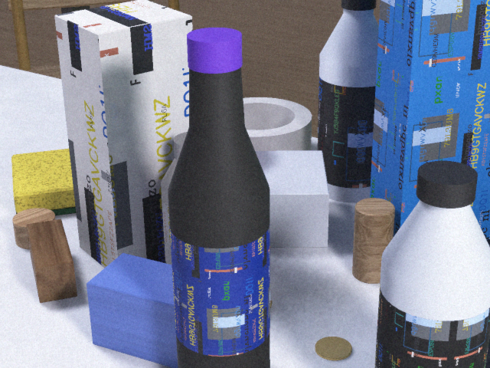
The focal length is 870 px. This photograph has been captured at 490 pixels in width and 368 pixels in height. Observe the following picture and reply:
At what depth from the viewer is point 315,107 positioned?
3182 mm

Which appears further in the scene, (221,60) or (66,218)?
(66,218)

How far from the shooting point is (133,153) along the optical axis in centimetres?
64.9

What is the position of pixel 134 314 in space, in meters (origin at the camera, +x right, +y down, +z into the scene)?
(-0.073, 0.087, 0.578)

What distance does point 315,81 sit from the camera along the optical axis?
3.45m

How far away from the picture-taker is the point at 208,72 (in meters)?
0.47

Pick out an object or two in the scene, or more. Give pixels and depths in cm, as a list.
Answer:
- block [51, 261]: 65.0 cm

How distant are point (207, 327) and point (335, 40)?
331mm

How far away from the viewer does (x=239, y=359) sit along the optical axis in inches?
20.93

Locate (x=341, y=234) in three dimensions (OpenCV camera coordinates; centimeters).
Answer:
(8.2, 4.4, 74.6)

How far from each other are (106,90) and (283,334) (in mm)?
214

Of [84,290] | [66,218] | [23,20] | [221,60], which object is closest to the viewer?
[221,60]

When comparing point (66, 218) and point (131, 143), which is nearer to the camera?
point (131, 143)

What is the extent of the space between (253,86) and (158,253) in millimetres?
2747

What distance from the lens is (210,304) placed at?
513 mm

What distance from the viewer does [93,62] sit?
615 millimetres

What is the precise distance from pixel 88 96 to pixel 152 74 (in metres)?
0.05

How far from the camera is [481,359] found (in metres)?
0.47
